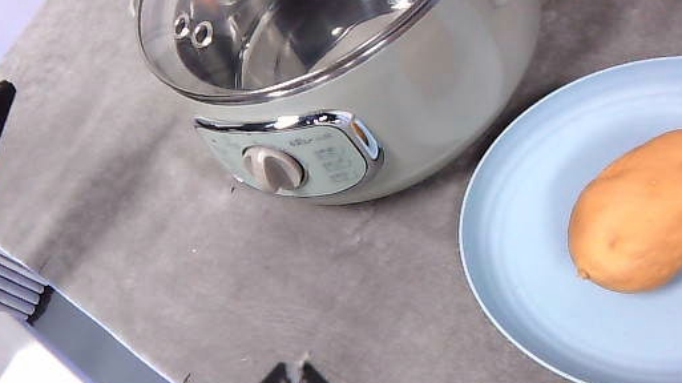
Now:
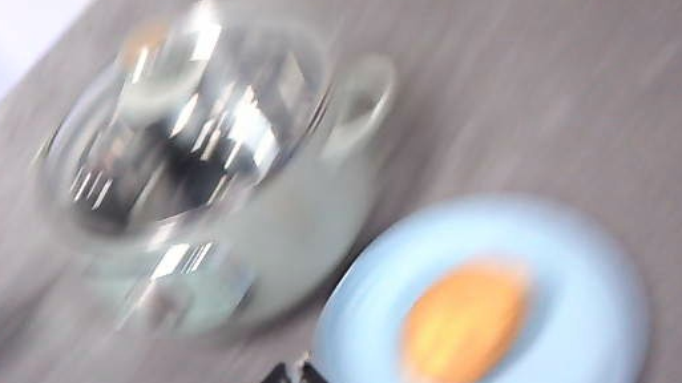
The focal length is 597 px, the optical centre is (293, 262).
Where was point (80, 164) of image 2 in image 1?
[180, 5]
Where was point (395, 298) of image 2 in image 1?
[554, 175]
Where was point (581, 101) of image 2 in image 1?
out of view
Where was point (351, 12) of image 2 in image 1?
out of view
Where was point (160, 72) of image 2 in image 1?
out of view
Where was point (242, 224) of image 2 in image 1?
[374, 79]
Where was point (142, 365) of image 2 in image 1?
[252, 235]
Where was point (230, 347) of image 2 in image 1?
[348, 223]
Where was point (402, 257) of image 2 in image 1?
[568, 122]
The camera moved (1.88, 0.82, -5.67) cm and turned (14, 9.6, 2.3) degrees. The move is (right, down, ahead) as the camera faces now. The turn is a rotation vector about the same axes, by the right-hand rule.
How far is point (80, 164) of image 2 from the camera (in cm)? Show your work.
Match in image 1: (180, 5)
Lens distortion: small
Corrected for the turn = (180, 5) rotated by (-14, -9.6, -2.3) degrees = (76, 163)
Shift in x = 76 - 80 = -4 px, too small to triangulate
Depth ~ 48.2 cm
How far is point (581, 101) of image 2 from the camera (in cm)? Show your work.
Match in image 1: out of view, so can't triangulate
Depth ~ 50.5 cm
